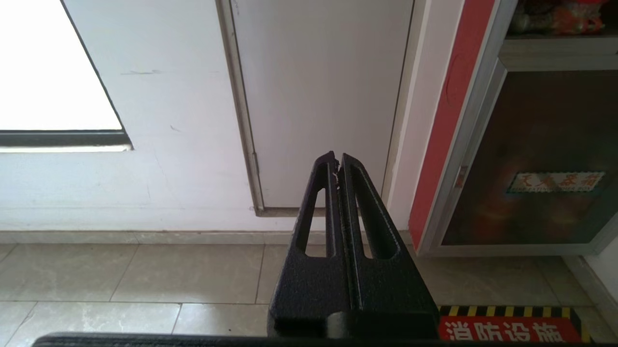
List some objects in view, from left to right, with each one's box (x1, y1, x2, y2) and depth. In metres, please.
1. window: [0, 0, 131, 152], 1.126 m
2. white door: [232, 0, 412, 207], 1.006 m
3. fire extinguisher cabinet: [415, 36, 618, 256], 0.960 m
4. red floor sign: [439, 306, 591, 343], 1.144 m

